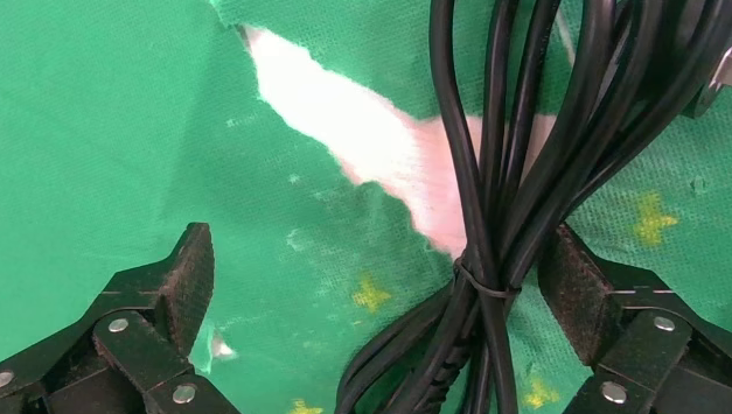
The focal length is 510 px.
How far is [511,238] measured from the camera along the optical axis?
0.141m

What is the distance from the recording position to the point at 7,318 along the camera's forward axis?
23.0cm

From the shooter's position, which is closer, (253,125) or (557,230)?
(557,230)

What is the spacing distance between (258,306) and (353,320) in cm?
3.8

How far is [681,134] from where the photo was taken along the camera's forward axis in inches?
5.75

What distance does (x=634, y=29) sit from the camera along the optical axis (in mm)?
114

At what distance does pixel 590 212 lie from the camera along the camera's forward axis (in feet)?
0.514

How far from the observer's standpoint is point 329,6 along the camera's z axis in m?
0.159

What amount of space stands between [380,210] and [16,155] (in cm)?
15.2

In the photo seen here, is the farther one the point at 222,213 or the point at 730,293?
the point at 222,213

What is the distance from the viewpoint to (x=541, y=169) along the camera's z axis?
13.0cm

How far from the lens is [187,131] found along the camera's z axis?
0.182m

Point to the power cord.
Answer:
(504, 195)

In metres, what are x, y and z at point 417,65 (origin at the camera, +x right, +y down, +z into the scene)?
(0.016, -0.044, 0.158)

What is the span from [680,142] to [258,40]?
0.131 meters

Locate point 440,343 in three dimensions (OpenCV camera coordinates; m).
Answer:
(0.023, 0.043, 0.159)

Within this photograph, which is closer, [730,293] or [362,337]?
[730,293]

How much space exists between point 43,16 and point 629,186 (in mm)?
208
